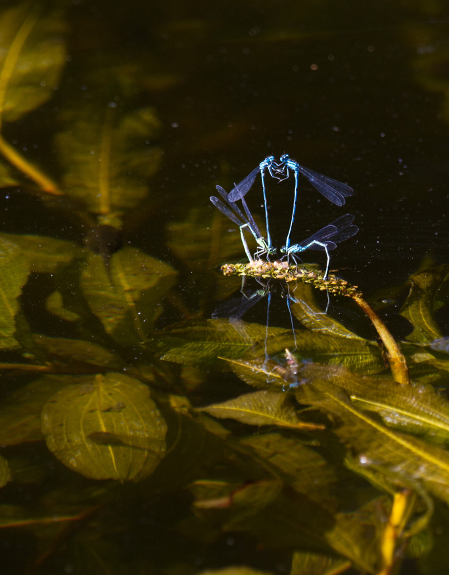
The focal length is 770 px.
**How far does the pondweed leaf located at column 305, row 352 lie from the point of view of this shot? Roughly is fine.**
Approx. 27cm

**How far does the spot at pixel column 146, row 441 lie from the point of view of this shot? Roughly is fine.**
Approx. 24cm

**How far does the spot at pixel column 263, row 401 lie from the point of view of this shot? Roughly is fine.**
Approx. 24cm

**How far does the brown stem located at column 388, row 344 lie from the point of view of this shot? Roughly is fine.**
Approx. 27cm

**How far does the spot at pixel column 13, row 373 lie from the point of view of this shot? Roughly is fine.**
Approx. 27cm

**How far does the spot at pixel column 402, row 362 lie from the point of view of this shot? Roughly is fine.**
Approx. 26cm

